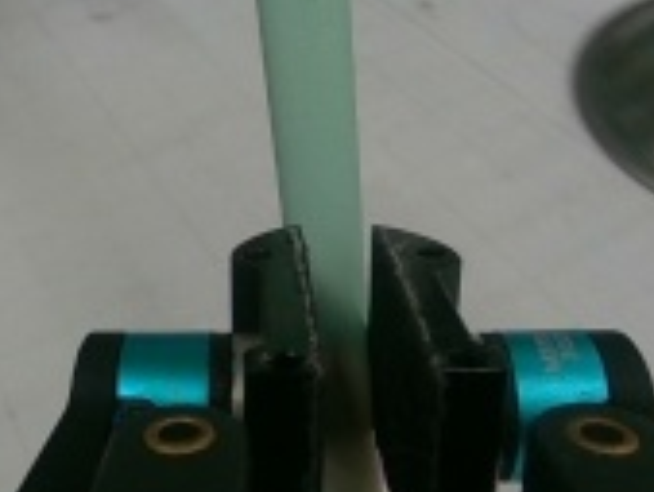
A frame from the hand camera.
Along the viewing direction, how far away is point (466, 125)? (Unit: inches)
11.6 inches
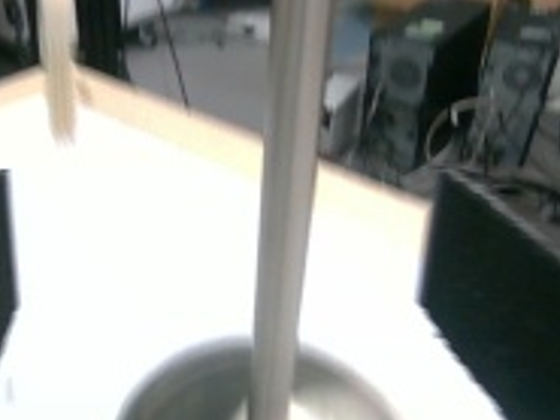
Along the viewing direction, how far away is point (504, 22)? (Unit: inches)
71.3 inches
